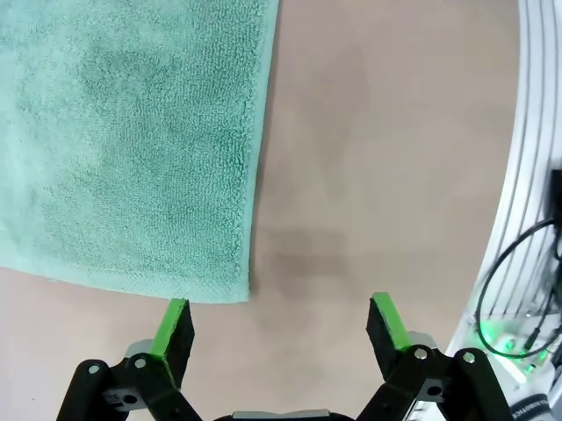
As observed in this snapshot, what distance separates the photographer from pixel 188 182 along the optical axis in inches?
6.81

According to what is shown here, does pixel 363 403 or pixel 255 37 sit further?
pixel 363 403

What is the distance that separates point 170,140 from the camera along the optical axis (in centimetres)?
16.6

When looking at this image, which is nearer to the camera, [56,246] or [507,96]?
[507,96]

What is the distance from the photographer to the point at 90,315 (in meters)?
0.203

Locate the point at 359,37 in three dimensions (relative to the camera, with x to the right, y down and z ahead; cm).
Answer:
(4.3, -9.8, 15.0)

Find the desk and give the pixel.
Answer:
(378,132)

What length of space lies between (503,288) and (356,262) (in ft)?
1.038

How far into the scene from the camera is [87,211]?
0.586 feet

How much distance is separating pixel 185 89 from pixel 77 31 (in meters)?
0.087

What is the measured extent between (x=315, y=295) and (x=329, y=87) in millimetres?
124

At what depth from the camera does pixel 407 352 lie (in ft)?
0.316

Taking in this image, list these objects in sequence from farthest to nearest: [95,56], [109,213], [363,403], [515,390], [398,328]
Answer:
[515,390], [363,403], [109,213], [95,56], [398,328]

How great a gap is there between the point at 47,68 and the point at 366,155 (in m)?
0.207

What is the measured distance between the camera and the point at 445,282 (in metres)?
0.195

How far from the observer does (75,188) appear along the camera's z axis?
174 mm

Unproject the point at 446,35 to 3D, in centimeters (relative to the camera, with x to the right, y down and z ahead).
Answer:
(9.8, -10.7, 14.8)

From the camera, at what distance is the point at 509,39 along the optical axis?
0.476 feet
